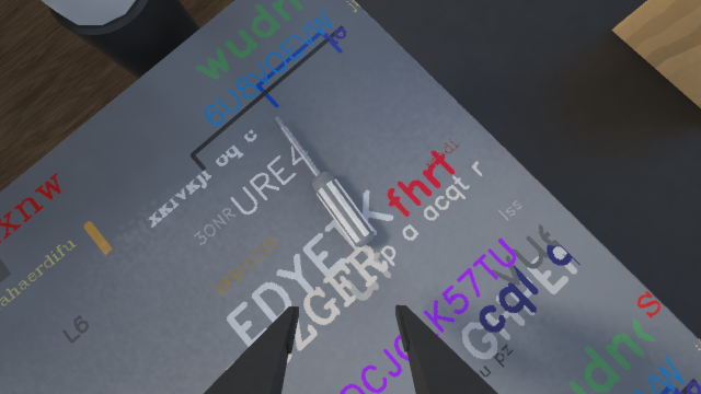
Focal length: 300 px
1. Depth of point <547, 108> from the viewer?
103.5 centimeters, roughly.
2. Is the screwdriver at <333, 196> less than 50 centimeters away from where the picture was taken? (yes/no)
Yes.
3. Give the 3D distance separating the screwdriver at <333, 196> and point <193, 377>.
I get 17.1 centimeters.
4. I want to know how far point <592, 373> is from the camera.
Roughly 22.0 centimeters.
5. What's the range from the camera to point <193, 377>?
It's roughly 22.6 centimeters from the lens.
